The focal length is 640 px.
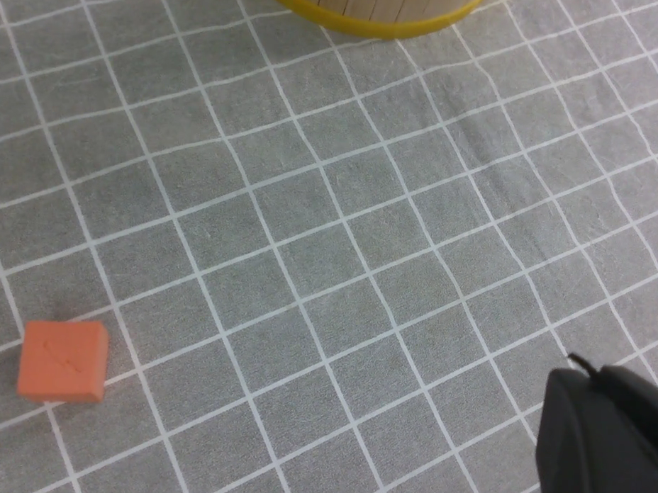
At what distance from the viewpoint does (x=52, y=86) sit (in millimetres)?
394

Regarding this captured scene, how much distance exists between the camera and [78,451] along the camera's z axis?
1.080 ft

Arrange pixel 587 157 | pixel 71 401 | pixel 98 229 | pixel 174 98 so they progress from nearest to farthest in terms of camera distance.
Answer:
pixel 71 401 → pixel 98 229 → pixel 174 98 → pixel 587 157

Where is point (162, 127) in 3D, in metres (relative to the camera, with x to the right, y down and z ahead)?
(-0.103, -0.074, 0.400)

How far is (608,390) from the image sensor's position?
4.08 inches

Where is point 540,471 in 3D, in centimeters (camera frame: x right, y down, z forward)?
(3.8, 4.1, 11.5)

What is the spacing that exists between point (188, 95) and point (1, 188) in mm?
123

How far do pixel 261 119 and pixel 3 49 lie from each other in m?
0.160

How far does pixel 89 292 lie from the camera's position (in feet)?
1.173

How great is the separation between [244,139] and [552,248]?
21.8cm

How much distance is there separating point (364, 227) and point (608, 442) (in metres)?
0.320

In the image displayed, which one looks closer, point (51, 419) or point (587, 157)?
point (51, 419)

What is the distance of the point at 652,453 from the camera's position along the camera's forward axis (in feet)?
0.290

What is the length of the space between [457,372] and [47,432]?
229 mm

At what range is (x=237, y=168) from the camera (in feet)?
1.318

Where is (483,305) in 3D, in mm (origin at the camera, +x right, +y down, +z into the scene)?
(98, 38, 406)

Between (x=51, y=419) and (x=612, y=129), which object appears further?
(x=612, y=129)

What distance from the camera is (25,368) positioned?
306mm

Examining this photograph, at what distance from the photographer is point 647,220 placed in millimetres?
457

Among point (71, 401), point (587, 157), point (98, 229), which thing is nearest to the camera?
point (71, 401)

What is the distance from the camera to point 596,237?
0.443m

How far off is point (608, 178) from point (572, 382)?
0.398 m
